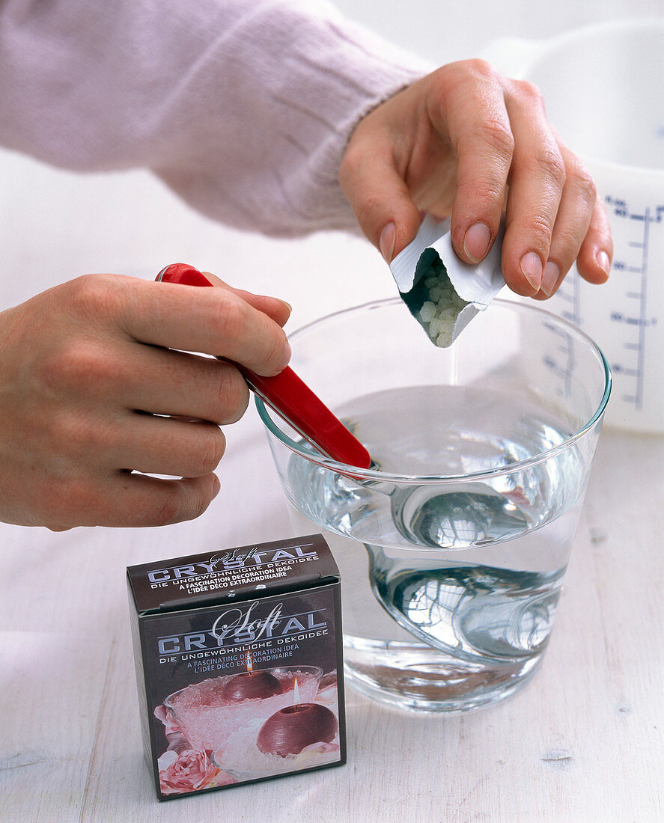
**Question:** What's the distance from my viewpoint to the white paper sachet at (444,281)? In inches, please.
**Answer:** 23.6in

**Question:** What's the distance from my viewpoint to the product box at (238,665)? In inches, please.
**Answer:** 21.7in

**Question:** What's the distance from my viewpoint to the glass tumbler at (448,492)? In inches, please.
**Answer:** 23.4in

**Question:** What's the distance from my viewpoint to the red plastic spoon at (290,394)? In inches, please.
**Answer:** 22.6in

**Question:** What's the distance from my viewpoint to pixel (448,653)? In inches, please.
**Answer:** 23.5in

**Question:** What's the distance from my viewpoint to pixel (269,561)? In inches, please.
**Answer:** 22.0in

